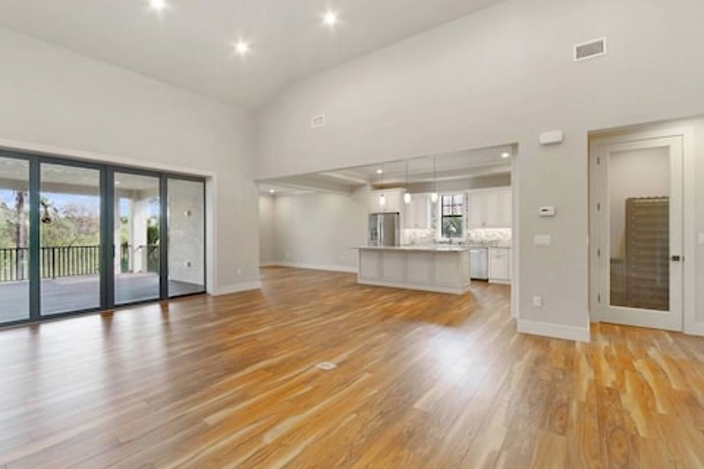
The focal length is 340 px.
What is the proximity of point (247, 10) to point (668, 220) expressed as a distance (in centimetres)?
635

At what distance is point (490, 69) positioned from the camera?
15.2 ft

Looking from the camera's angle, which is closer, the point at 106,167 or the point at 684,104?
the point at 684,104

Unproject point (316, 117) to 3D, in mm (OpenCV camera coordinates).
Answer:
(-761, -2345, 6531)

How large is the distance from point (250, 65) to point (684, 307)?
7.24m

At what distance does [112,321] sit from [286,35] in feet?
16.9

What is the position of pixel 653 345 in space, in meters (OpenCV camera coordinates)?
(3.29, 1.19, 4.11)

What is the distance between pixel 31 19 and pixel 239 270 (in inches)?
203

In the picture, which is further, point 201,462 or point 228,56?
point 228,56

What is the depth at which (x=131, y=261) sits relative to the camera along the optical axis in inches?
226

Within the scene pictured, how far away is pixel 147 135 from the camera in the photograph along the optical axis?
18.1ft

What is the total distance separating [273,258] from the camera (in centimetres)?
1233

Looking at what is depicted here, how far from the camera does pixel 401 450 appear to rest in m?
2.09

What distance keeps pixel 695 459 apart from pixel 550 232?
261 cm

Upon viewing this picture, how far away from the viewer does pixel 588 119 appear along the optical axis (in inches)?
160

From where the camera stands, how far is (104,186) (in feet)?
16.9

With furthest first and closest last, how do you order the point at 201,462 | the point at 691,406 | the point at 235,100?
the point at 235,100 → the point at 691,406 → the point at 201,462

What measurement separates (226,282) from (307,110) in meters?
3.91

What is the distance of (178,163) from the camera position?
6.01 m

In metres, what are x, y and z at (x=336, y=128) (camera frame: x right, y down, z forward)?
(-0.34, -2.04, 6.27)

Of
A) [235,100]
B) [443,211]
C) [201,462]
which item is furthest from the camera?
[443,211]

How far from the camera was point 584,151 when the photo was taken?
412 cm

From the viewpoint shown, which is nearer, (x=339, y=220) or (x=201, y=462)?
(x=201, y=462)
